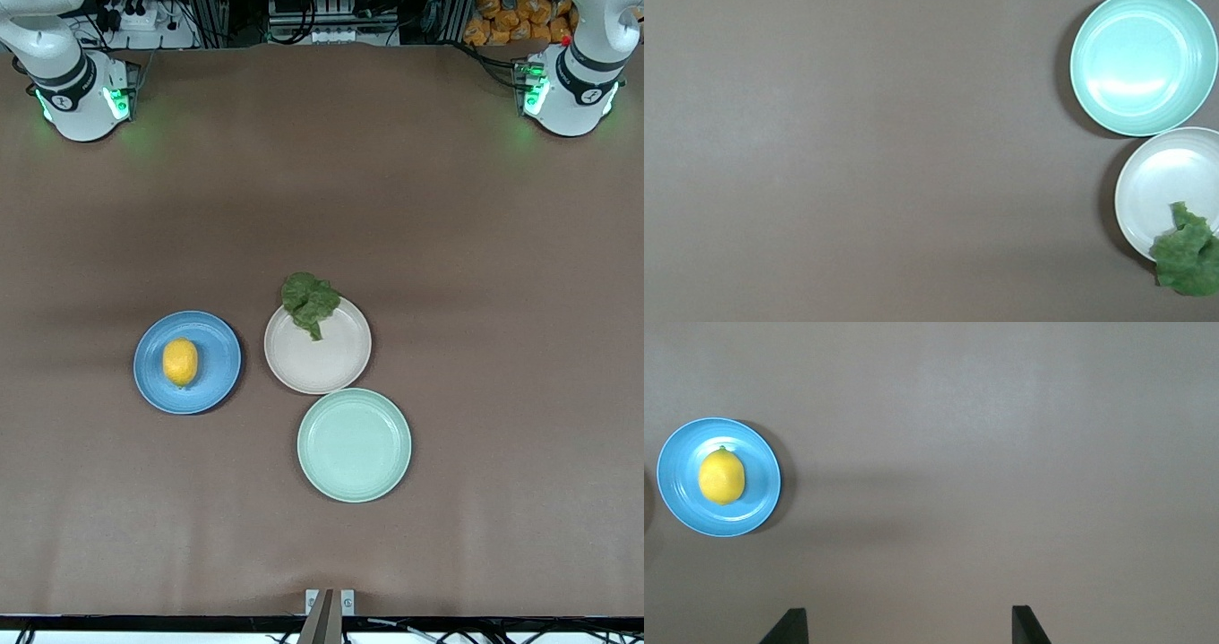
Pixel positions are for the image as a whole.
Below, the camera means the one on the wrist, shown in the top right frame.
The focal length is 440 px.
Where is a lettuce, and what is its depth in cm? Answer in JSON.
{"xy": [1188, 256], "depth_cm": 61.5}
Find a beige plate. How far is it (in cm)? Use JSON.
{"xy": [1173, 178], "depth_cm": 62.6}
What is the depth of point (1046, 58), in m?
0.62
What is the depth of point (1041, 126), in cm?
62.9
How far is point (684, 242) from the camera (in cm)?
66.2
